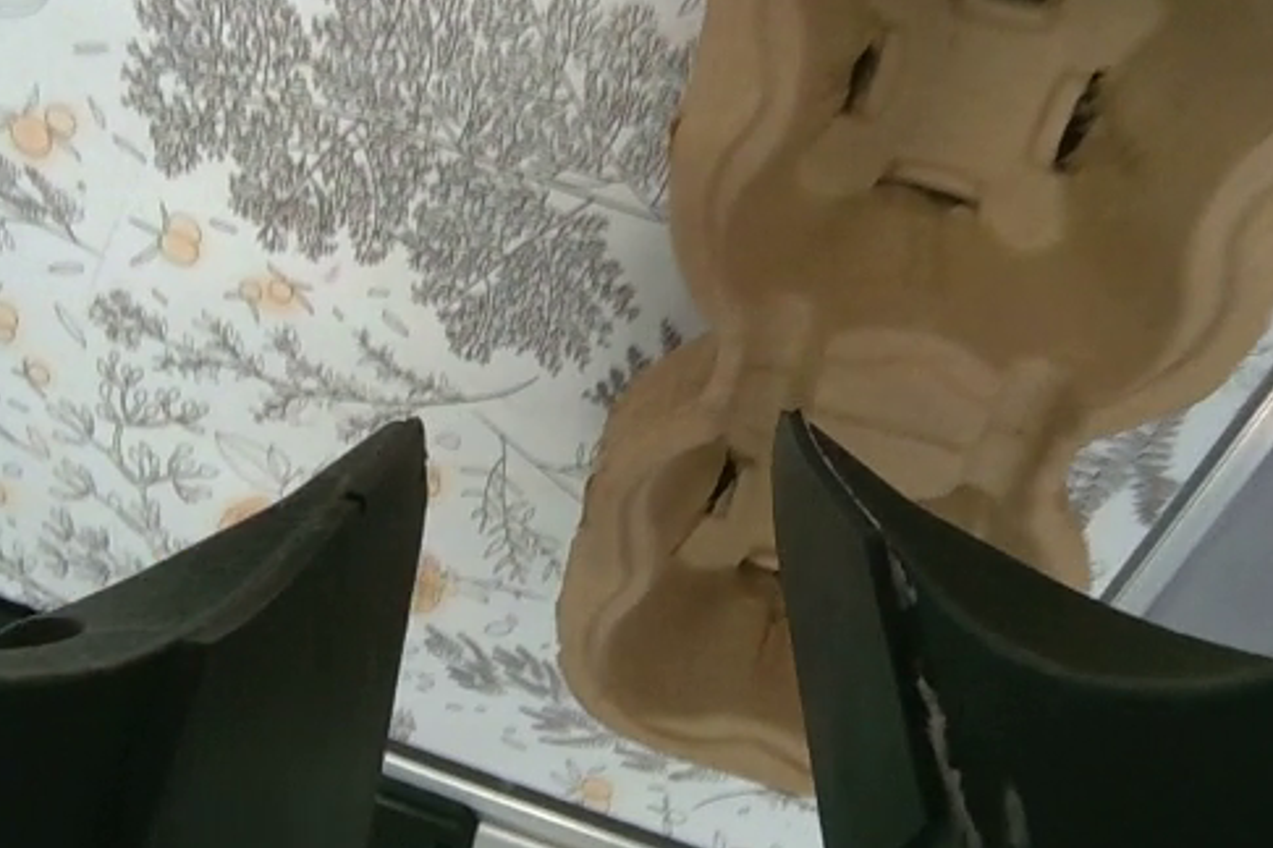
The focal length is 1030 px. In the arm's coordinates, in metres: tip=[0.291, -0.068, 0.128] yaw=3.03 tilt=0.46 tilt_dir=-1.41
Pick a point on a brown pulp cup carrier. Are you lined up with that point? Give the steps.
Brown pulp cup carrier: at (1035, 100)
Where the gripper would land: (667, 192)
Error right in the image ≈ 0.076 m
Error up in the image ≈ 0.032 m
Image right, in the arm's axes = (cos(yaw), sin(yaw)) = (cos(3.03), sin(3.03)) = (-0.994, 0.111)
Image up, in the arm's axes = (-sin(yaw), cos(yaw)) = (-0.111, -0.994)
Move = error right × image right + error up × image up = 0.076 × (-0.994, 0.111) + 0.032 × (-0.111, -0.994) = (-0.079, -0.023) m
Goal = tip + move = (0.291, -0.068) + (-0.079, -0.023) = (0.212, -0.091) m
Distance to move = √((-0.079)² + (-0.023)²) = 0.082 m
Lined up (within 0.02 m)? 0.082 ≥ 0.02, so no
